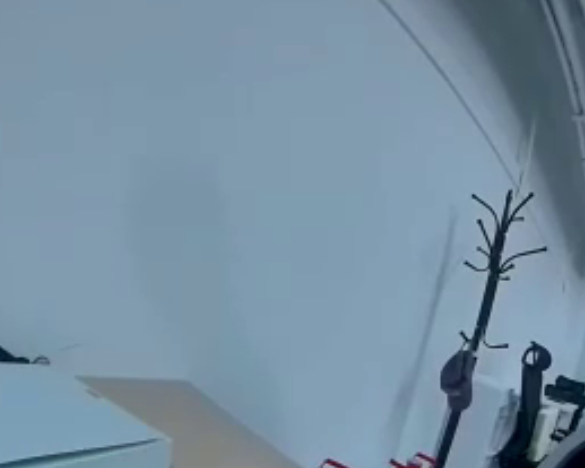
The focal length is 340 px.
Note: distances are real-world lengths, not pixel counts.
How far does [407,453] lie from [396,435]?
0.199 meters

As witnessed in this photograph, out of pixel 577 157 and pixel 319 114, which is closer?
pixel 319 114

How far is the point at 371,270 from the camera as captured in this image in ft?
3.822

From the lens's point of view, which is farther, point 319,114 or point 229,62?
point 319,114

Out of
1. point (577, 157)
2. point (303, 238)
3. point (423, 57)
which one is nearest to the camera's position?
point (303, 238)

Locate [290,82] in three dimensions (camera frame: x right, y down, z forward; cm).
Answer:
(-1.1, -41.3, 97.5)

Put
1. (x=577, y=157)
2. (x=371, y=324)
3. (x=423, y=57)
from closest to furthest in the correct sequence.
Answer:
(x=371, y=324) → (x=423, y=57) → (x=577, y=157)

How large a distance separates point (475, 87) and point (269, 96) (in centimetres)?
125.0

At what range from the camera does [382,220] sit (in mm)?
1203

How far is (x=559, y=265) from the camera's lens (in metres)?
2.791

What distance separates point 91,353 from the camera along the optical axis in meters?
0.636

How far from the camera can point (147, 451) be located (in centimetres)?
28.7

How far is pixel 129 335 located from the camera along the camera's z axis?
69.0 centimetres

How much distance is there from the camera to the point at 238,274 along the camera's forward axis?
0.861 m

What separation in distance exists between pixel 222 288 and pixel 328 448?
0.704m

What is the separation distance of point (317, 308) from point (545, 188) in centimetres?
243.8

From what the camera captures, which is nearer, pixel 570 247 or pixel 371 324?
pixel 371 324

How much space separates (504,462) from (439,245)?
4.565 ft

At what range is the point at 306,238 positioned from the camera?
99.7cm

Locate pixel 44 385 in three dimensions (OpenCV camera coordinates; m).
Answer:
(-0.338, 0.170, 0.378)

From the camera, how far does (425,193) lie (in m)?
1.374

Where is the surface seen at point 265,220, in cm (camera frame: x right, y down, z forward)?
(-6.9, -3.6, 91.8)

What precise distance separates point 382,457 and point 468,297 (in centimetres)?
94.8
